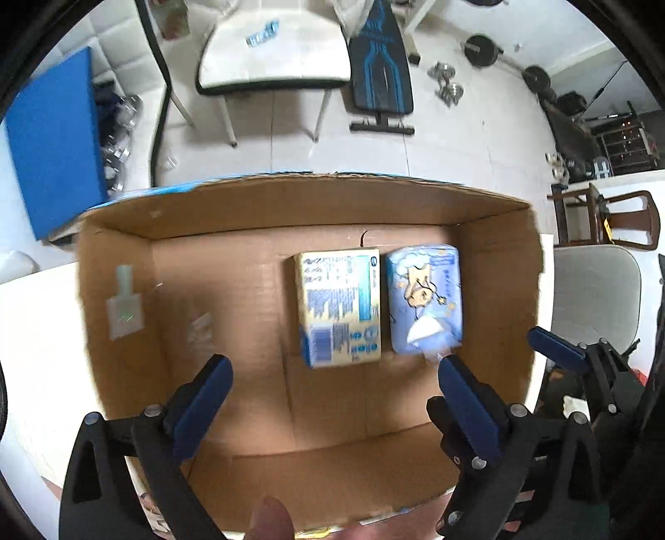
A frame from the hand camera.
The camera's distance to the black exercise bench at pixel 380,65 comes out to 735 millimeters.
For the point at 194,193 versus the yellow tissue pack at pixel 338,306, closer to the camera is the point at 194,193.
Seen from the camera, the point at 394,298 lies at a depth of 200 millimeters.
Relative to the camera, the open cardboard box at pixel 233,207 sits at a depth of 143 millimeters.
